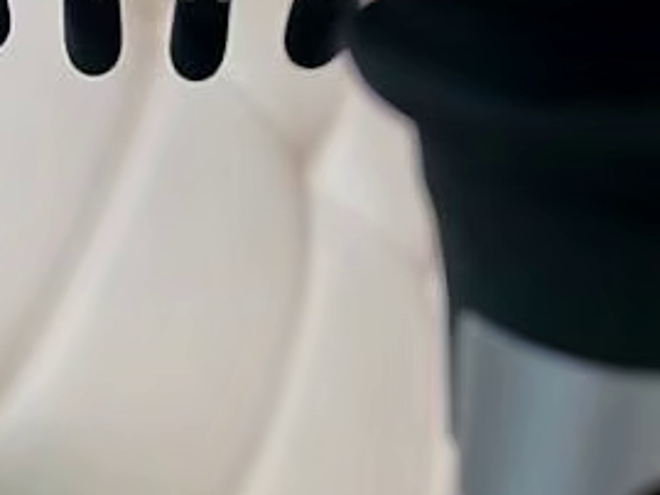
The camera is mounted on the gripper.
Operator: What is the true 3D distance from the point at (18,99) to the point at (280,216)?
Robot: ~234 millimetres
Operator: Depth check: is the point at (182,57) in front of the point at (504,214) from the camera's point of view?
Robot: No
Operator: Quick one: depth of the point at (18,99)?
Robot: ~408 millimetres
